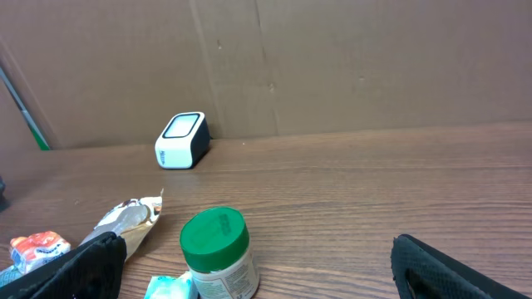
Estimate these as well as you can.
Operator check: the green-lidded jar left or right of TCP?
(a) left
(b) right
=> (a) left
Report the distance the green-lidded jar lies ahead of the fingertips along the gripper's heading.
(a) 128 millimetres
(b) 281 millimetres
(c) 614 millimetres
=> (a) 128 millimetres
